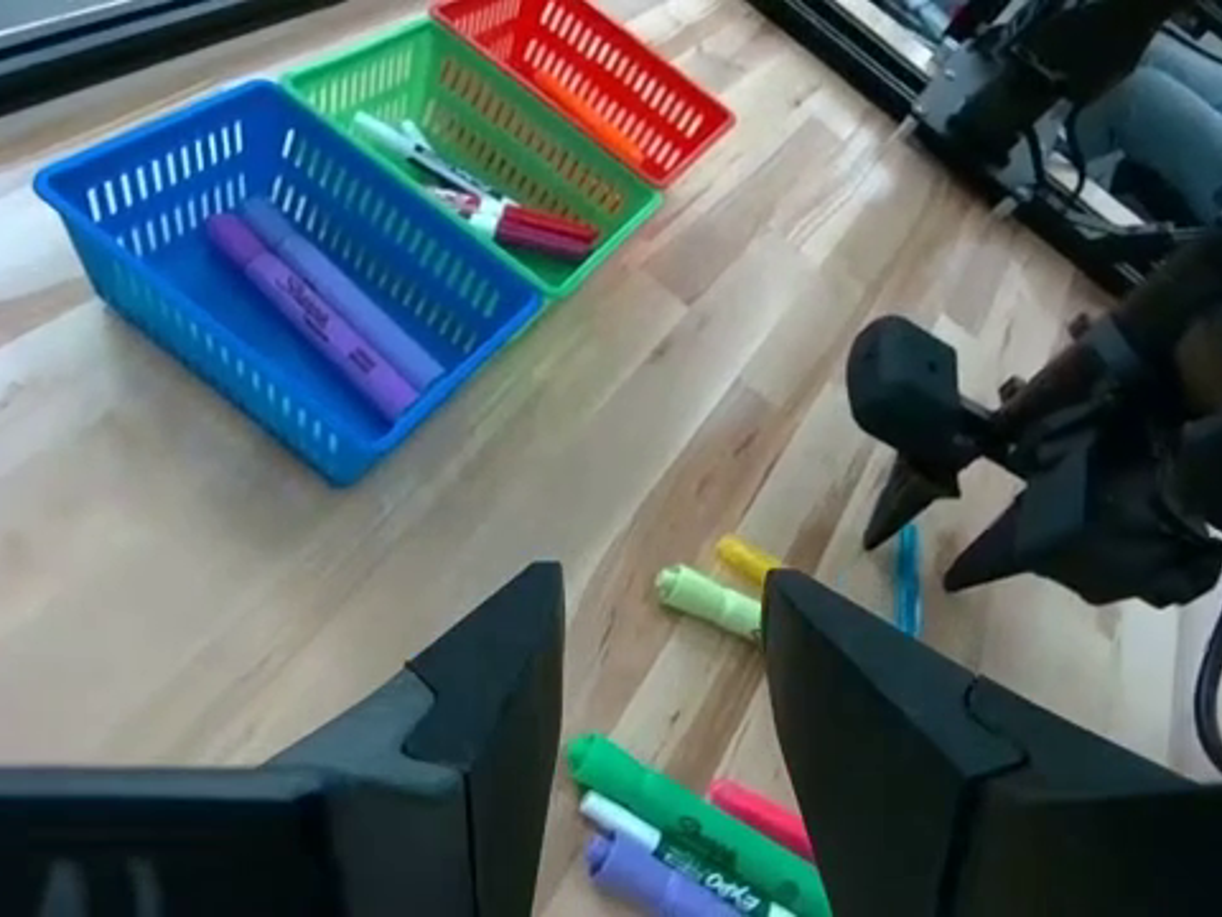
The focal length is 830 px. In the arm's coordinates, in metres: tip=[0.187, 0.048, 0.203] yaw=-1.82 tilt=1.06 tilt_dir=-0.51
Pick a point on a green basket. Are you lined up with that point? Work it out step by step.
Green basket: pixel (413, 77)
Going straight down, the gripper lands at: (372, 893)
Error right in the image ≈ -0.052 m (measured parallel to the ground, though from here the point appears right of the landing spot)
Error up in the image ≈ 0.368 m
Image right, in the arm's axes = (cos(yaw), sin(yaw)) = (cos(-1.82), sin(-1.82)) = (-0.247, -0.969)
Image up, in the arm's axes = (-sin(yaw), cos(yaw)) = (0.969, -0.247)
Move = error right × image right + error up × image up = -0.052 × (-0.247, -0.969) + 0.368 × (0.969, -0.247) = (0.369, -0.041) m
Target = tip + move = (0.187, 0.048) + (0.369, -0.041) = (0.556, 0.007) m
Distance to move = √(0.369² + (-0.041)²) = 0.371 m
Lined up (within 0.02 m)? 0.371 ≥ 0.02, so no
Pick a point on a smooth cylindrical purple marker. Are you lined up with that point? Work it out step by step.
Smooth cylindrical purple marker: pixel (630, 874)
Going straight down, the gripper lands at: (372, 893)
Error right in the image ≈ 0.085 m
Error up in the image ≈ 0.010 m
Image right, in the arm's axes = (cos(yaw), sin(yaw)) = (cos(-1.82), sin(-1.82)) = (-0.247, -0.969)
Image up, in the arm's axes = (-sin(yaw), cos(yaw)) = (0.969, -0.247)
Move = error right × image right + error up × image up = 0.085 × (-0.247, -0.969) + 0.010 × (0.969, -0.247) = (-0.011, -0.085) m
Target = tip + move = (0.187, 0.048) + (-0.011, -0.085) = (0.176, -0.037) m
Distance to move = √((-0.011)² + (-0.085)²) = 0.086 m
Lined up (within 0.02 m)? 0.086 ≥ 0.02, so no
